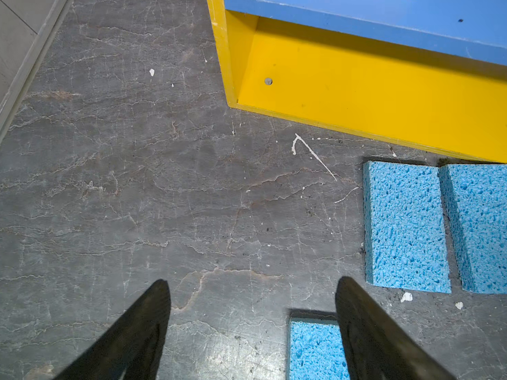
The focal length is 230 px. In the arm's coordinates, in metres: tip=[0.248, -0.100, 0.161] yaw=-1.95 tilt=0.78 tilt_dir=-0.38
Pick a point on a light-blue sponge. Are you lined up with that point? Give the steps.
Light-blue sponge: pixel (318, 362)
Spot straight below the gripper: (250, 265)
Gap right in the image ≈ 0.061 m
Gap up in the image ≈ -0.075 m
Image right, in the arm's axes = (cos(yaw), sin(yaw)) = (cos(-1.95), sin(-1.95)) = (-0.370, -0.929)
Image up, in the arm's axes = (-sin(yaw), cos(yaw)) = (0.929, -0.370)
Move = gap right × image right + gap up × image up = 0.061 × (-0.370, -0.929) + (-0.075) × (0.929, -0.370) = (-0.092, -0.029) m
Goal = tip + move = (0.248, -0.100) + (-0.092, -0.029) = (0.156, -0.129) m
Distance to move = √((-0.092)² + (-0.029)²) = 0.096 m
Lined up (within 0.02 m)? 0.096 ≥ 0.02, so no
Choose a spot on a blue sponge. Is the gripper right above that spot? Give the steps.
Blue sponge: pixel (500, 259)
Spot straight below the gripper: (250, 265)
Gap right in the image ≈ 0.247 m
Gap up in the image ≈ 0.005 m
Image right, in the arm's axes = (cos(yaw), sin(yaw)) = (cos(-1.95), sin(-1.95)) = (-0.370, -0.929)
Image up, in the arm's axes = (-sin(yaw), cos(yaw)) = (0.929, -0.370)
Move = gap right × image right + gap up × image up = 0.247 × (-0.370, -0.929) + 0.005 × (0.929, -0.370) = (-0.087, -0.231) m
Goal = tip + move = (0.248, -0.100) + (-0.087, -0.231) = (0.161, -0.331) m
Distance to move = √((-0.087)² + (-0.231)²) = 0.247 m
Lined up (within 0.02 m)? 0.247 ≥ 0.02, so no
